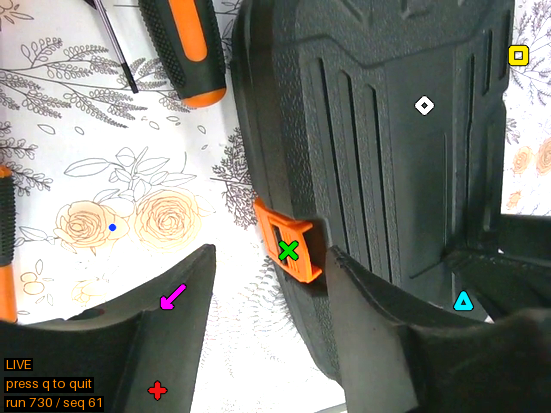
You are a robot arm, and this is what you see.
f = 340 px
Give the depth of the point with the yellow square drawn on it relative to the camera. ~26.6 cm
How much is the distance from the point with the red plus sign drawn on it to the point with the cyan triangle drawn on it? ~21.1 cm
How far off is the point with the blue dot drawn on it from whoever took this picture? ~17.9 cm
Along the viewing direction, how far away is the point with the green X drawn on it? ~16.5 cm
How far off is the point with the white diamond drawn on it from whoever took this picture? ~16.2 cm
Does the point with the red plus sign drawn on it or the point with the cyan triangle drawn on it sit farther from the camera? The point with the cyan triangle drawn on it
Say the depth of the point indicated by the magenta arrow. ~8.4 cm
